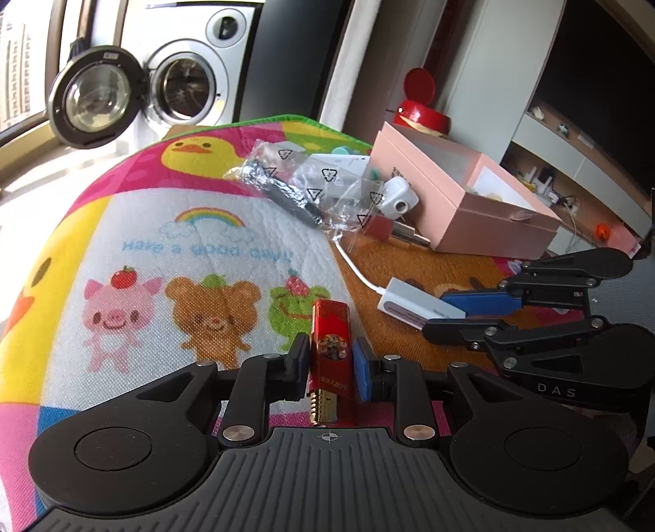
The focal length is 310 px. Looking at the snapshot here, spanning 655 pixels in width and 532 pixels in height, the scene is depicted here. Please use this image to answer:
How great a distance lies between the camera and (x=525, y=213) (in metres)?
0.28

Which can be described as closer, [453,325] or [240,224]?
[453,325]

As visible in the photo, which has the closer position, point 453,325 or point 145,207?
point 453,325

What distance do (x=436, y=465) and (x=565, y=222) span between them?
242.7 centimetres

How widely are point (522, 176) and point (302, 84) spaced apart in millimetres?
1627

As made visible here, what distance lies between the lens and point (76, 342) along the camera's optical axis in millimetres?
123

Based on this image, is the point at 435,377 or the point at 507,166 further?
the point at 507,166

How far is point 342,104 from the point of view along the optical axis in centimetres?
112.0

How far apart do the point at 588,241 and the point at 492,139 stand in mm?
1193

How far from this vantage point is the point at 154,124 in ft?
4.00

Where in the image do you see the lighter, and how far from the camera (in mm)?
(330, 348), 150 mm

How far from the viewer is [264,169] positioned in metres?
0.26

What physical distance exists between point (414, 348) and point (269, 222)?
6.06 inches

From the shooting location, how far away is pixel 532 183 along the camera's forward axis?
5.899ft

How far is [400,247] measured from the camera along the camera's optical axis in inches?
10.89

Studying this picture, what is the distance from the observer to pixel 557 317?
0.26m

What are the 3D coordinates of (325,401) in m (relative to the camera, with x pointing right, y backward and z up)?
(-0.001, -0.128, -0.059)

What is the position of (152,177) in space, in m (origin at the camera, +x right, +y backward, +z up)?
(-0.171, -0.254, 0.090)
